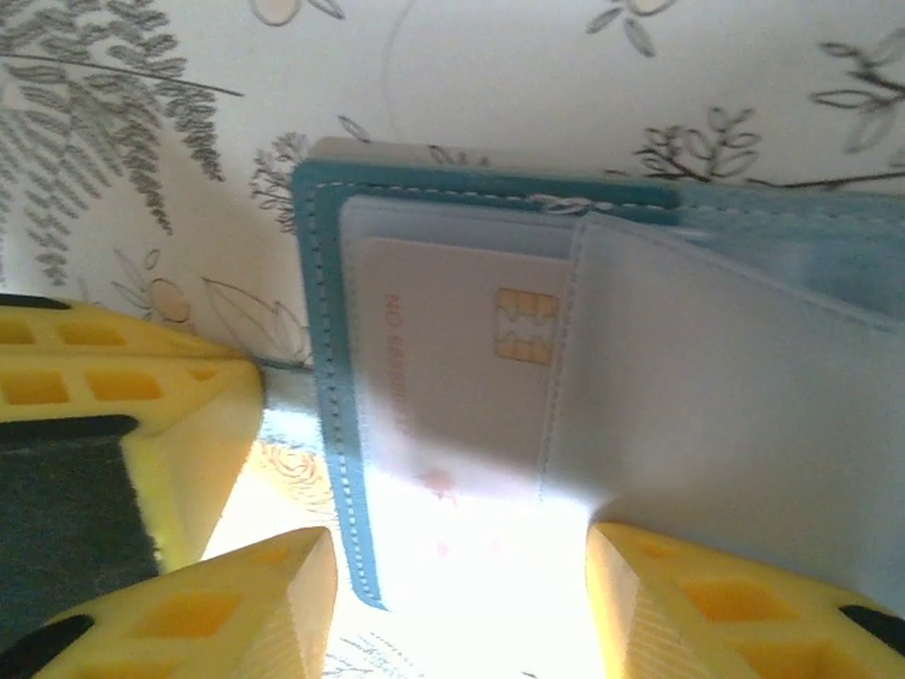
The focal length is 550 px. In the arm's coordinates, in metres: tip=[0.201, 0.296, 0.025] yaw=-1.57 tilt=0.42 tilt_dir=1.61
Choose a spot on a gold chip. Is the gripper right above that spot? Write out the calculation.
Gold chip: pixel (525, 306)
Going straight down, the gripper lands at: (482, 515)
Offset right in the image ≈ 0.007 m
Offset up in the image ≈ 0.043 m
Image right, in the arm's axes = (cos(yaw), sin(yaw)) = (cos(-1.57), sin(-1.57)) = (0.001, -1.000)
Image up, in the arm's axes = (-sin(yaw), cos(yaw)) = (1.000, 0.001)
Move = offset right * image right + offset up * image up = 0.007 * (0.001, -1.000) + 0.043 * (1.000, 0.001) = (0.043, -0.007) m
Target = tip + move = (0.201, 0.296) + (0.043, -0.007) = (0.244, 0.289) m
Distance to move = sqrt(0.043^2 + (-0.007)^2) = 0.044 m
Lined up (within 0.02 m)? 0.044 >= 0.02, so no
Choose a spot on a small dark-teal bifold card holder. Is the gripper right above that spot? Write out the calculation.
Small dark-teal bifold card holder: pixel (323, 354)
Going straight down, the gripper lands at: (482, 515)
Offset right in the image ≈ -0.030 m
Offset up in the image ≈ 0.028 m
Image right, in the arm's axes = (cos(yaw), sin(yaw)) = (cos(-1.57), sin(-1.57)) = (0.001, -1.000)
Image up, in the arm's axes = (-sin(yaw), cos(yaw)) = (1.000, 0.001)
Move = offset right * image right + offset up * image up = -0.030 * (0.001, -1.000) + 0.028 * (1.000, 0.001) = (0.028, 0.030) m
Target = tip + move = (0.201, 0.296) + (0.028, 0.030) = (0.229, 0.326) m
Distance to move = sqrt(0.028^2 + 0.030^2) = 0.041 m
Lined up (within 0.02 m)? 0.041 >= 0.02, so no
